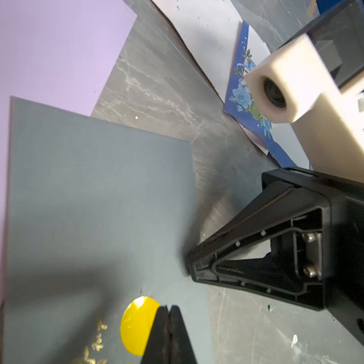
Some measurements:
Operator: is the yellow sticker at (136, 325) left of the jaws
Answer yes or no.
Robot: Yes.
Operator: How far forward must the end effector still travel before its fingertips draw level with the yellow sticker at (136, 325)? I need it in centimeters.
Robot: 1
